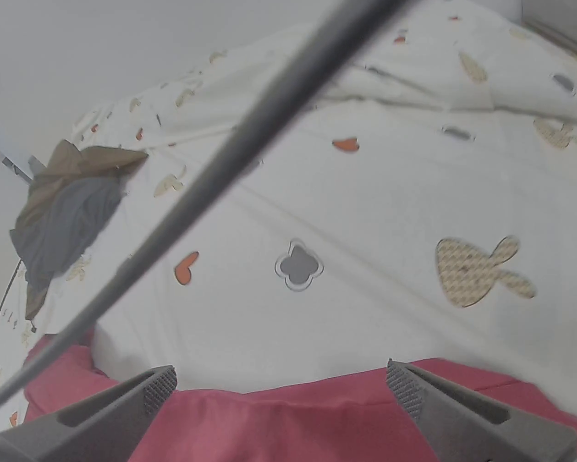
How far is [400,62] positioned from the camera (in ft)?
0.928

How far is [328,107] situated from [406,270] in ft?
0.998

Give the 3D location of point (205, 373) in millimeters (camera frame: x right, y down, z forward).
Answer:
(-74, 125, 180)

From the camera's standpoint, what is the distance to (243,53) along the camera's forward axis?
2.117 feet

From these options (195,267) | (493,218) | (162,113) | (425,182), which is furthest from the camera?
(162,113)

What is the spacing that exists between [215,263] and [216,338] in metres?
0.083

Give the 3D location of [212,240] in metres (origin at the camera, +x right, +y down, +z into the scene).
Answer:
(-0.091, 0.011, 0.275)

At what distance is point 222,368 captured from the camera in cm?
17.8

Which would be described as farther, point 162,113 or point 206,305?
point 162,113

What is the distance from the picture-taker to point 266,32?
2.249 ft

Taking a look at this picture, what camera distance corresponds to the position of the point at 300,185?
274 mm

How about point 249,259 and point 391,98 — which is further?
point 391,98

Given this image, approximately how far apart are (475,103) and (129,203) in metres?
0.612

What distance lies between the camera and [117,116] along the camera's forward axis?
74.0cm

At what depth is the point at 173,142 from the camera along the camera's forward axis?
529 mm

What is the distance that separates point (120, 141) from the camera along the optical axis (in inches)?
27.65

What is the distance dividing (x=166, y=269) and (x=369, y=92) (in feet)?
1.243

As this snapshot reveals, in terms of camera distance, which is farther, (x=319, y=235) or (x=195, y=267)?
(x=195, y=267)

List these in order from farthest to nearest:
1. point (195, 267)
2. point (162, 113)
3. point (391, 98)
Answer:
point (162, 113), point (391, 98), point (195, 267)

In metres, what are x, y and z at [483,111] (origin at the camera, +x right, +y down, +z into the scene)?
(0.265, -0.169, 0.251)

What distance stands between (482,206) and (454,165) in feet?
0.192

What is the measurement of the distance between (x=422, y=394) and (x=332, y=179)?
23.0cm

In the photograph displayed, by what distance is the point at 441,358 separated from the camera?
13.0 centimetres
